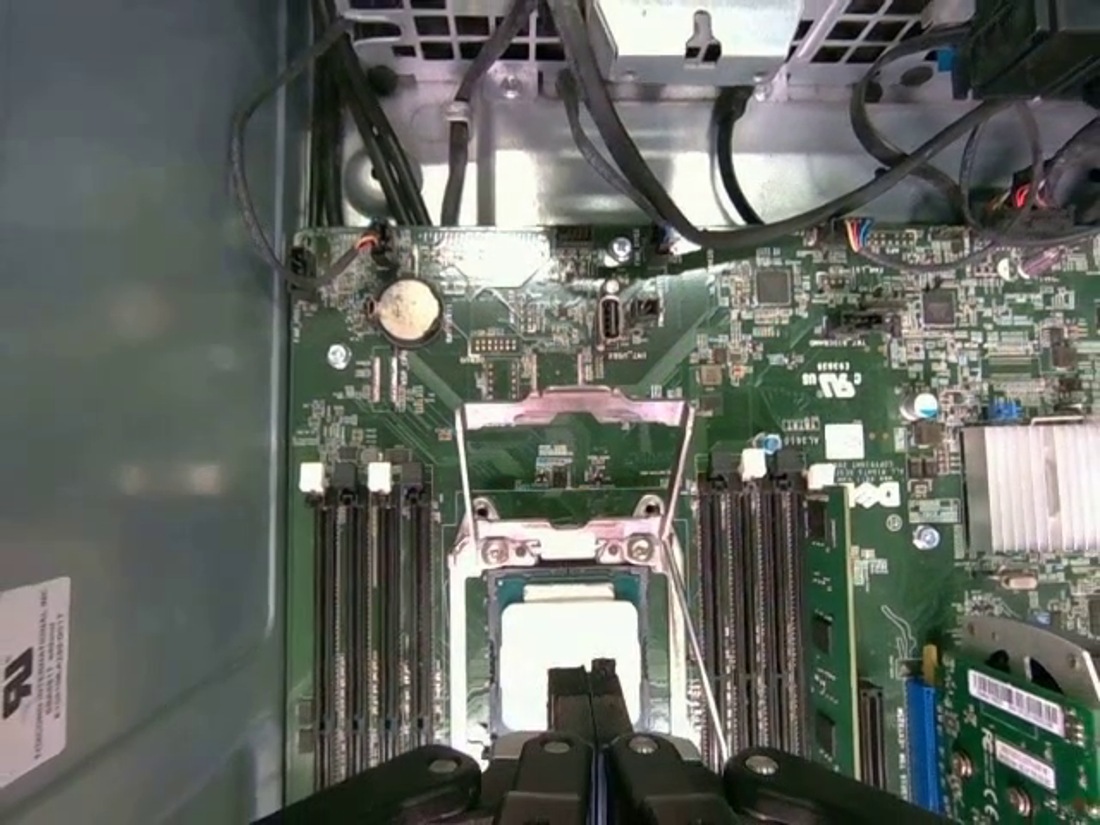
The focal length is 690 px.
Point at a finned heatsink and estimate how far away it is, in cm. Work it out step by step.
Location: (1033, 476)
Endpoints: (1031, 427), (1031, 552)
Span in pixels = 552 − 427 = 125 px
Real span ≈ 4.1 cm
Distance from the camera = focal length × real span ÷ span in pixels = 690 × 4.1 ÷ 125 = 22.6 cm
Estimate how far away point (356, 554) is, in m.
0.217
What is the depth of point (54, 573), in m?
0.114
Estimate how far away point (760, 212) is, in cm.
24.7
